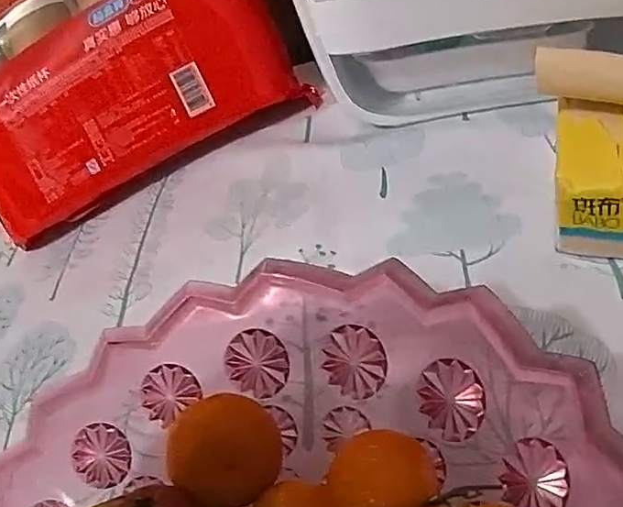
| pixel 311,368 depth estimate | 22.3 cm. |
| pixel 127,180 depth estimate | 45.7 cm. |
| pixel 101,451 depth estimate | 22.8 cm. |
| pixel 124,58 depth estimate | 41.7 cm. |
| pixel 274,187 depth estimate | 39.9 cm. |
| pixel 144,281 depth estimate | 37.9 cm. |
